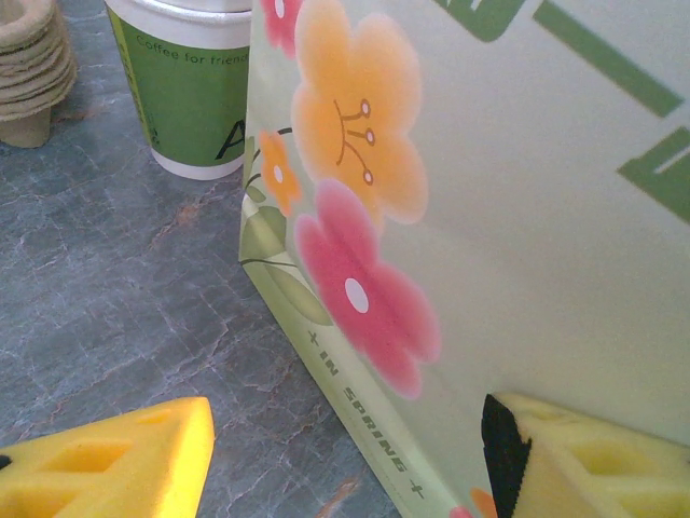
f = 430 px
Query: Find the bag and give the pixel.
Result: (485,216)
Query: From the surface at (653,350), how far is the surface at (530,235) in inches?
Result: About 1.0 inches
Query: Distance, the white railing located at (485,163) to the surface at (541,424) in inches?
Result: The camera can't see the white railing from here.
